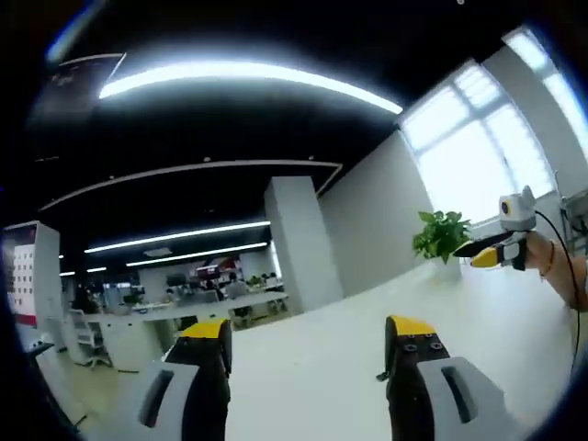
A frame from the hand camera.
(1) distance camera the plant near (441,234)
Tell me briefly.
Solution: 0.76 m from the camera.
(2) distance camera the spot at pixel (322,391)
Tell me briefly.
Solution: 0.28 m from the camera.
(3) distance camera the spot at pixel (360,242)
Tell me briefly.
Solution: 2.89 m from the camera.
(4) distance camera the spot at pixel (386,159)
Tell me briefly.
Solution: 2.28 m from the camera.
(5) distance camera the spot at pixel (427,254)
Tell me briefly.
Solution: 0.87 m from the camera.
